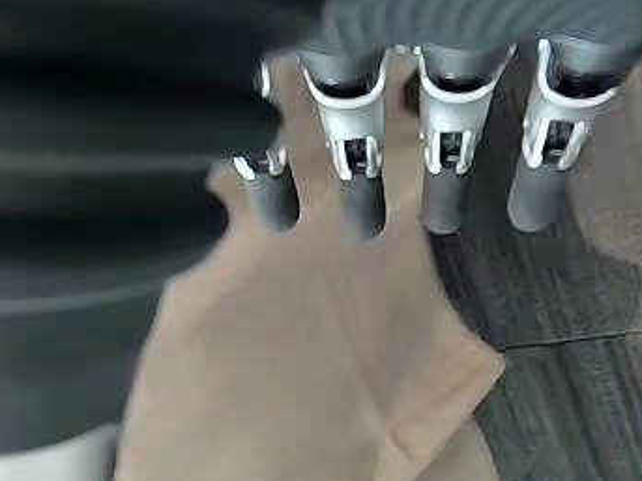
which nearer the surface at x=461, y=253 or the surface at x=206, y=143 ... the surface at x=206, y=143
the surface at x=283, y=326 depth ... 43.0cm
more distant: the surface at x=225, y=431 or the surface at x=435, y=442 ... the surface at x=435, y=442
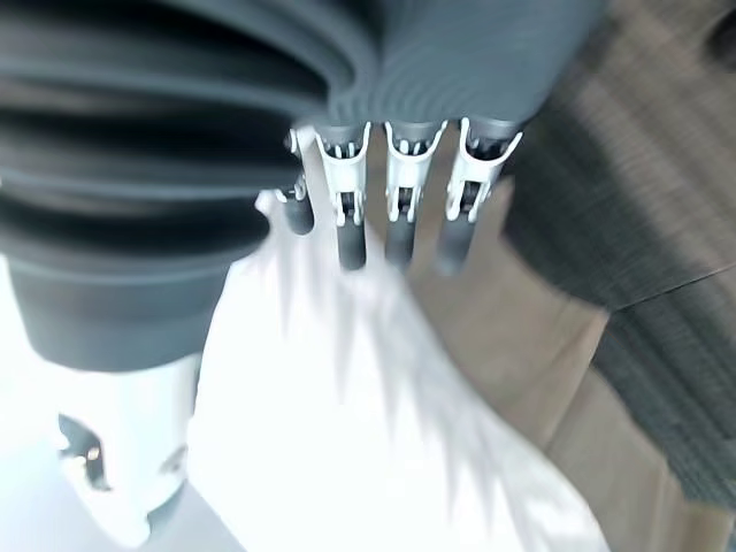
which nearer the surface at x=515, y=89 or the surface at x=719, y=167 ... the surface at x=515, y=89
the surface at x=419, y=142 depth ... 11.1cm
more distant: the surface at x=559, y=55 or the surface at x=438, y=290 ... the surface at x=438, y=290
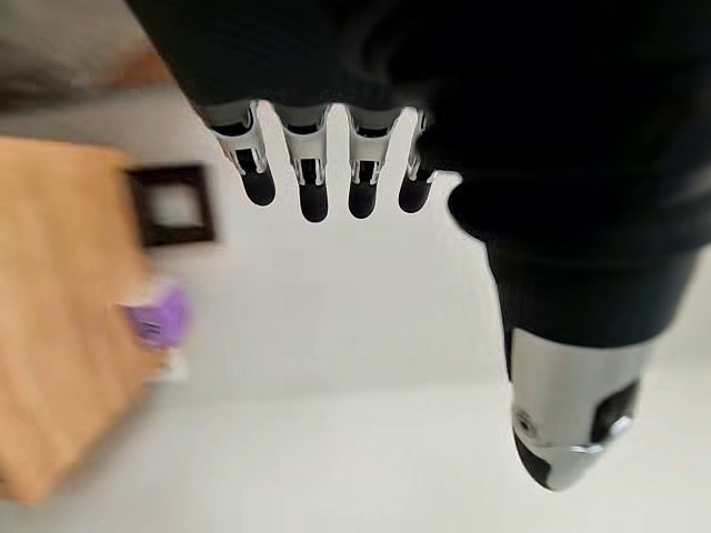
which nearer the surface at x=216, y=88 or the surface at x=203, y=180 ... the surface at x=216, y=88
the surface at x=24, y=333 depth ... 41.5cm
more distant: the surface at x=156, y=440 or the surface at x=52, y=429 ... the surface at x=156, y=440
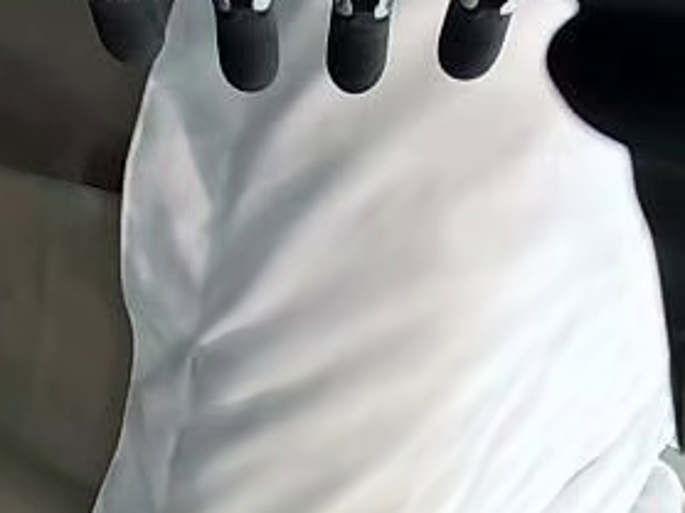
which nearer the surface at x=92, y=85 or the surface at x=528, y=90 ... the surface at x=528, y=90
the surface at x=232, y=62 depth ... 17.9cm
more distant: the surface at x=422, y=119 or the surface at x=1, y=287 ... the surface at x=1, y=287
